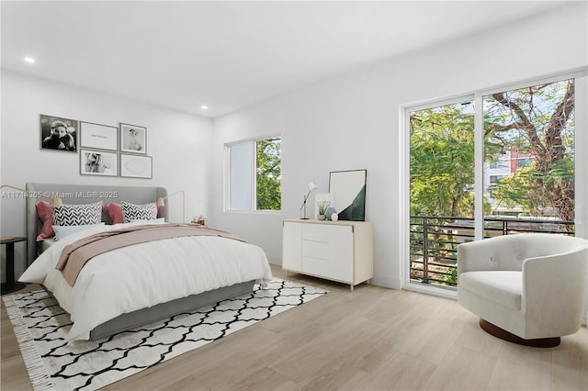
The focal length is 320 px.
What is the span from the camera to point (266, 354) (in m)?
1.99

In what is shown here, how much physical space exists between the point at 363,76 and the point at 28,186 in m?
4.21

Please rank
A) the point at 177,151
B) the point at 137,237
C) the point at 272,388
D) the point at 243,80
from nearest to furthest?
the point at 272,388 → the point at 137,237 → the point at 243,80 → the point at 177,151

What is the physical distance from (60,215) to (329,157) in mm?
3292

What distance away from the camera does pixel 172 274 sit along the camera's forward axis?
2447mm

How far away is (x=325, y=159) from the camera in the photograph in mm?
4117

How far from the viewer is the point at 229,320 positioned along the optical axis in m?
2.52

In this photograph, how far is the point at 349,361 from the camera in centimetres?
191

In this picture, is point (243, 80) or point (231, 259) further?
point (243, 80)

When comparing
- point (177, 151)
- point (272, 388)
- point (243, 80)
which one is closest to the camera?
point (272, 388)

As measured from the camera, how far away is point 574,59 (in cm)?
250

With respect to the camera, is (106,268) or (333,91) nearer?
(106,268)

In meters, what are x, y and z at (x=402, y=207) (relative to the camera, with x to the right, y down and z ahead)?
(1.21, 0.14, 3.50)

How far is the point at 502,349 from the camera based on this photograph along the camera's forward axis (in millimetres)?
2049

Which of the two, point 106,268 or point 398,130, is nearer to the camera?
point 106,268

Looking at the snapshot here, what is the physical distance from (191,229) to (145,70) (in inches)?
79.9

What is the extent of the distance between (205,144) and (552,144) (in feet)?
16.2

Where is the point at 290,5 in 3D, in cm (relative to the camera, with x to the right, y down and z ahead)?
(-3, -153, 254)

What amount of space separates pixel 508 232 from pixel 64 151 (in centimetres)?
521

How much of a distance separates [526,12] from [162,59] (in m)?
3.47

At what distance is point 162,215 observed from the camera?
4.81m

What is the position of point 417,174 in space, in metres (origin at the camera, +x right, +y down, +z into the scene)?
(1.37, -0.23, 3.50)

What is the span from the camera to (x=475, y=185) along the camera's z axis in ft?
9.96
